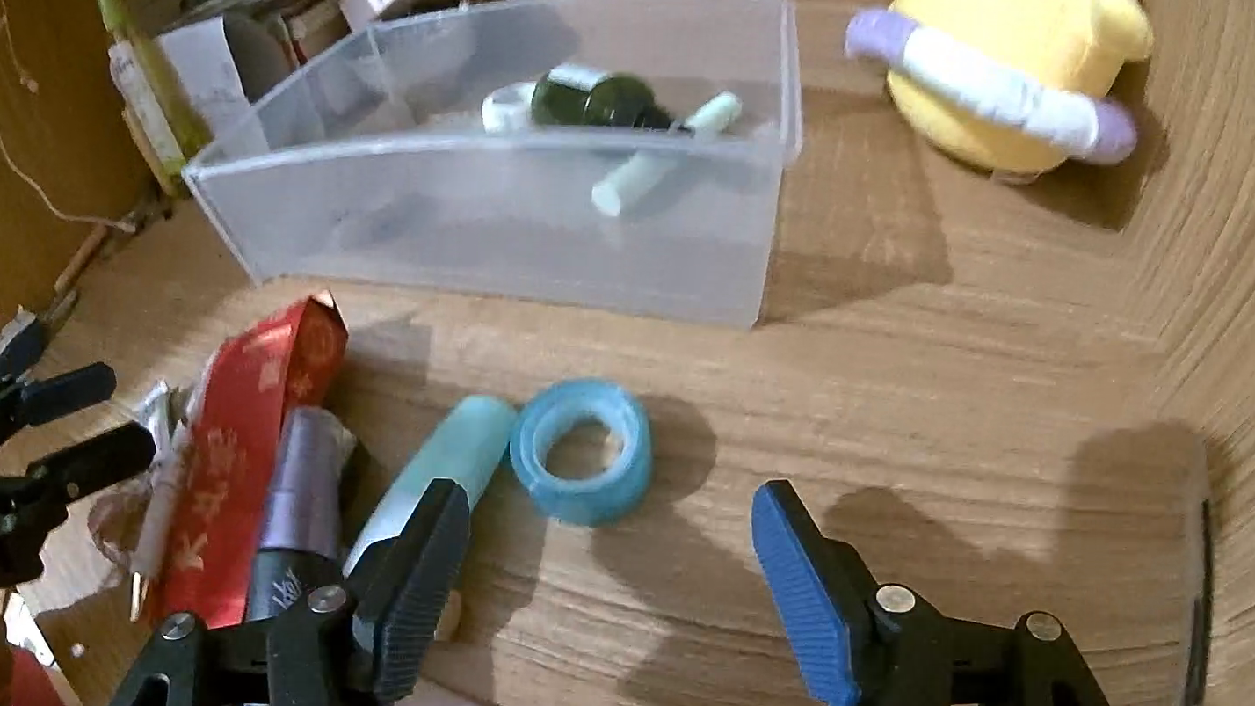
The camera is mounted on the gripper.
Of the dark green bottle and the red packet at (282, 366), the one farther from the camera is the dark green bottle.
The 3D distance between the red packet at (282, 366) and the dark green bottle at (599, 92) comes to 6.7 inches.
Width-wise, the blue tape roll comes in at 1.5 inches.
